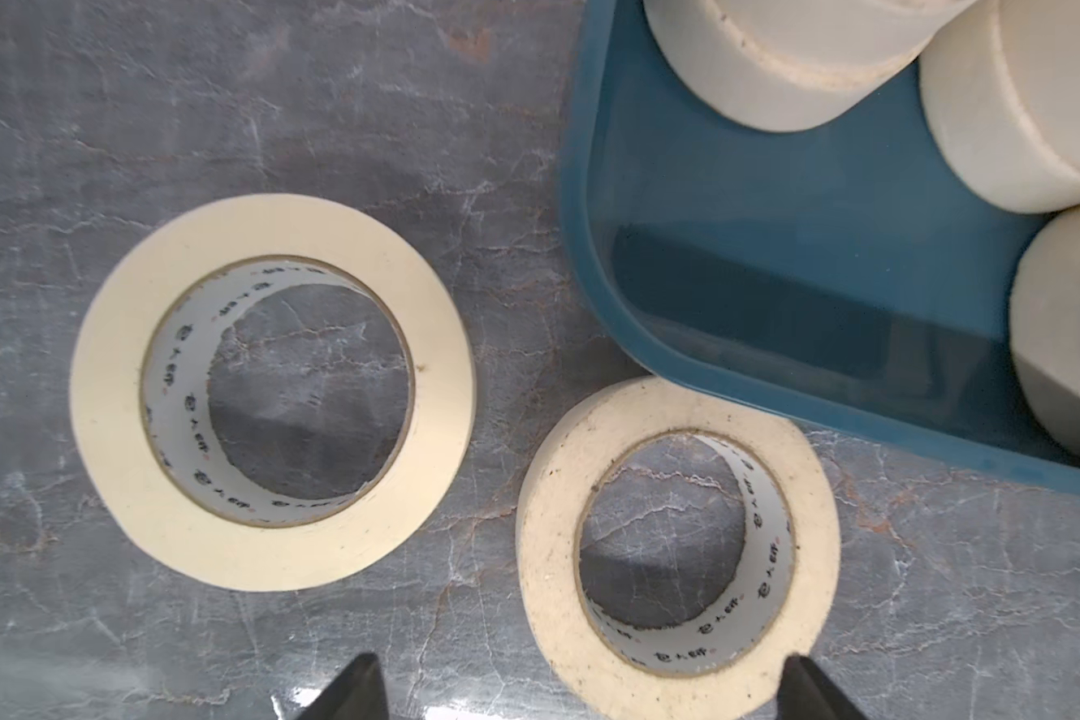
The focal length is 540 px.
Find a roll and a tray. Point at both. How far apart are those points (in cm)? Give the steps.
Roll: pixel (239, 536), depth ≈ 16.4 cm
Tray: pixel (797, 269), depth ≈ 23.3 cm
Gap in the image plane ≈ 21.6 cm
Depth gap = 23.3 - 16.4 = 6.9 cm
Total distance = √(gap in the image plane² + depth gap²) = √(21.6² + 6.9²) = 22.7 cm
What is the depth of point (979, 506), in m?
0.248
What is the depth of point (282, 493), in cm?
20.0
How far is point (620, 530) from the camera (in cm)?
22.0
